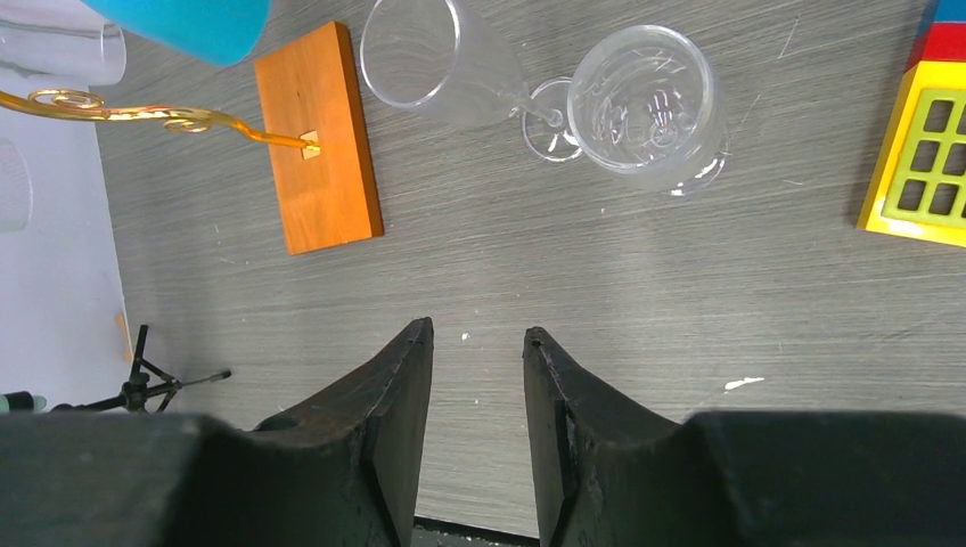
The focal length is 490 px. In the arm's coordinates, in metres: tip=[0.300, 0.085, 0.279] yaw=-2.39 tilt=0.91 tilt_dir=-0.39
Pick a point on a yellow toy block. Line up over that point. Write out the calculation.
Yellow toy block: at (931, 221)
Spot straight below the gripper: (643, 273)
Offset right in the image ≈ 0.163 m
Offset up in the image ≈ 0.038 m
Image right, in the arm's axes = (cos(yaw), sin(yaw)) = (cos(-2.39), sin(-2.39)) = (-0.731, -0.683)
Image up, in the arm's axes = (-sin(yaw), cos(yaw)) = (0.683, -0.731)
Move = offset right × image right + offset up × image up = 0.163 × (-0.731, -0.683) + 0.038 × (0.683, -0.731) = (-0.093, -0.139) m
New position = tip + move = (0.300, 0.085) + (-0.093, -0.139) = (0.207, -0.054) m
Length of the move = √((-0.093)² + (-0.139)²) = 0.167 m
Lined up already (within 0.02 m)? 0.167 ≥ 0.02, so no
